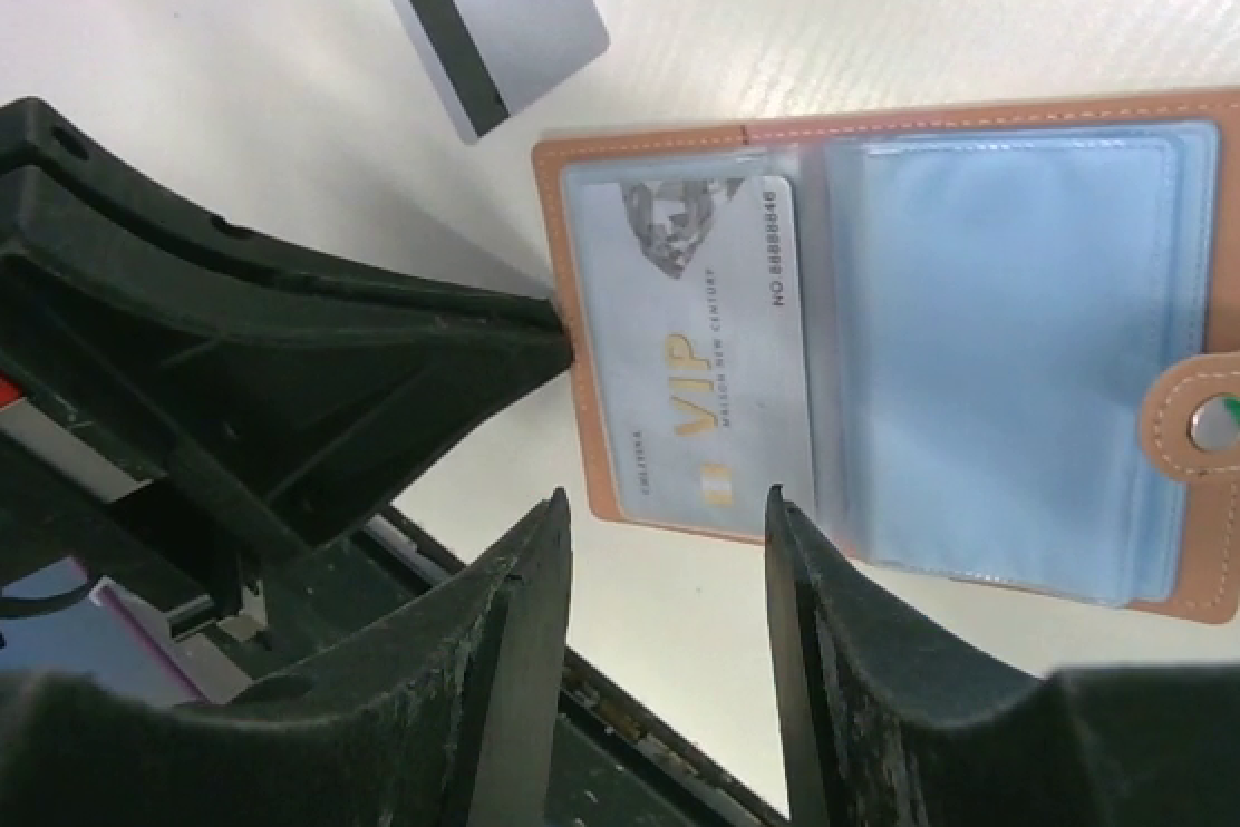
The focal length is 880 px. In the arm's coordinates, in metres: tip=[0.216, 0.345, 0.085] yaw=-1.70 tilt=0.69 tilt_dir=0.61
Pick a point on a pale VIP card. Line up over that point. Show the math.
Pale VIP card: pixel (688, 273)
Going straight down, the gripper lands at: (803, 403)
Offset right in the image: about -0.030 m
Offset up in the image: about 0.027 m
Image right, in the arm's axes = (cos(yaw), sin(yaw)) = (cos(-1.70), sin(-1.70)) = (-0.129, -0.992)
Image up, in the arm's axes = (-sin(yaw), cos(yaw)) = (0.992, -0.129)
Move = offset right * image right + offset up * image up = -0.030 * (-0.129, -0.992) + 0.027 * (0.992, -0.129) = (0.031, 0.026) m
New position = tip + move = (0.216, 0.345) + (0.031, 0.026) = (0.247, 0.371) m
Distance to move = sqrt(0.031^2 + 0.026^2) = 0.040 m
Lined up to begin with (within 0.02 m)? 0.040 >= 0.02, so no
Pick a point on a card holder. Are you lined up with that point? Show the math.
Card holder: pixel (1040, 395)
Going straight down, the gripper lands at: (803, 403)
Offset right in the image: about 0.050 m
Offset up in the image: about 0.011 m
Image right, in the arm's axes = (cos(yaw), sin(yaw)) = (cos(-1.70), sin(-1.70)) = (-0.129, -0.992)
Image up, in the arm's axes = (-sin(yaw), cos(yaw)) = (0.992, -0.129)
Move = offset right * image right + offset up * image up = 0.050 * (-0.129, -0.992) + 0.011 * (0.992, -0.129) = (0.004, -0.051) m
New position = tip + move = (0.216, 0.345) + (0.004, -0.051) = (0.220, 0.294) m
Distance to move = sqrt(0.004^2 + (-0.051)^2) = 0.051 m
Lined up (within 0.02 m)? 0.051 >= 0.02, so no
